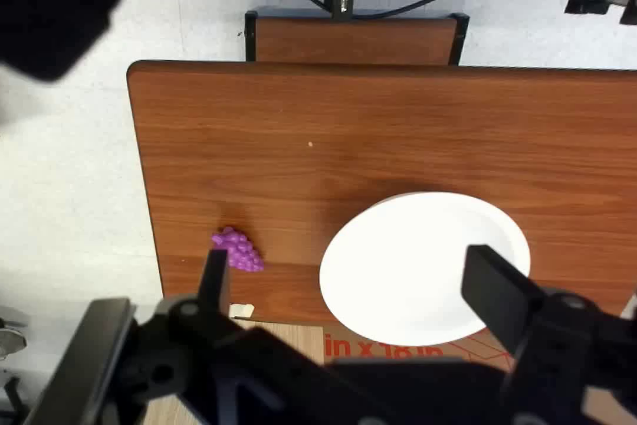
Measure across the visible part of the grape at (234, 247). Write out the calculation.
True span ≈ 7.1 cm
Endpoints: (218, 230), (257, 271)
Span in the image = √((257 − 218)² + (271 − 230)²) = 57 px
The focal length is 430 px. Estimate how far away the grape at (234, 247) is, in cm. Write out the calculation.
Distance from the camera = focal length × true span / span in the image = 430 × 7.1 / 57 = 53.6 cm
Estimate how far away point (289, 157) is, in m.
0.468
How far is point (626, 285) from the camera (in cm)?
53.2
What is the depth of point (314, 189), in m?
0.488
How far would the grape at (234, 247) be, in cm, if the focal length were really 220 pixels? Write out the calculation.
Distance from the camera = focal length × true span / span in the image = 220 × 7.1 / 57 = 27.4 cm
